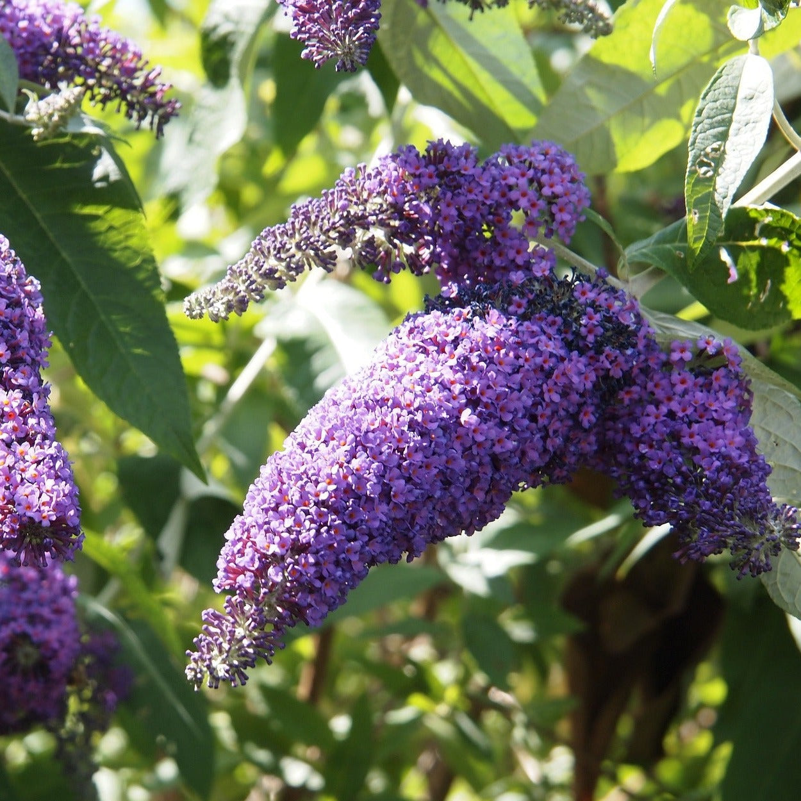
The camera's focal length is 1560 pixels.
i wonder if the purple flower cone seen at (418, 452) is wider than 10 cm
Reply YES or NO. NO.
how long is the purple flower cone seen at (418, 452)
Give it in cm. 18.7 cm.
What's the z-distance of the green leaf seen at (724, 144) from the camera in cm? 53.2 cm.
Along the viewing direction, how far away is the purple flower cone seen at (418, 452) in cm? 49.9 cm.
